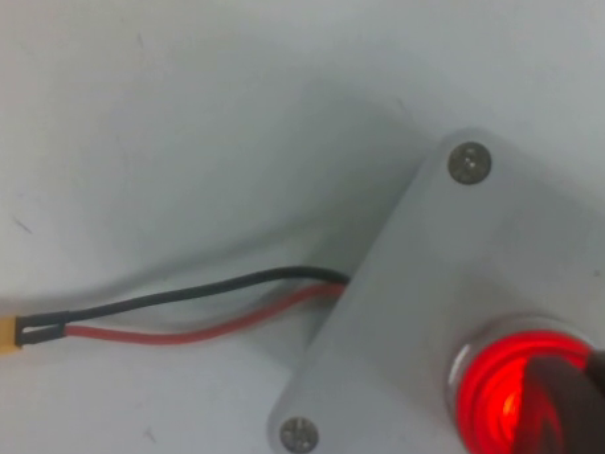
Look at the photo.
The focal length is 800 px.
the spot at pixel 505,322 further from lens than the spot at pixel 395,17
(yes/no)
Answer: no
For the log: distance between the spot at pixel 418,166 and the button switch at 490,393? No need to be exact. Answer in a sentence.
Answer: Between the spot at pixel 418,166 and the button switch at 490,393, the distance is 10 centimeters.
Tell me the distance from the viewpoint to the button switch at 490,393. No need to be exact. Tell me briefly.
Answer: The depth of the button switch at 490,393 is 13 centimeters.
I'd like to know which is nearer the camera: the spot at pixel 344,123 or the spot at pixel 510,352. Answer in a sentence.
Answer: For the spot at pixel 344,123 versus the spot at pixel 510,352, closer to the camera is the spot at pixel 510,352.
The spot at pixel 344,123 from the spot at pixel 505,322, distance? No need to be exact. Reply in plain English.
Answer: Straight-line distance, the spot at pixel 344,123 to the spot at pixel 505,322: 9 centimeters.
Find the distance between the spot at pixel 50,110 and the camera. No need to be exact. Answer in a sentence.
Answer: The distance between the lens and the spot at pixel 50,110 is 23 centimeters.
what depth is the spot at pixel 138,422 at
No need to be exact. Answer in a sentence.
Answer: The distance between the camera and the spot at pixel 138,422 comes out to 22 centimeters.
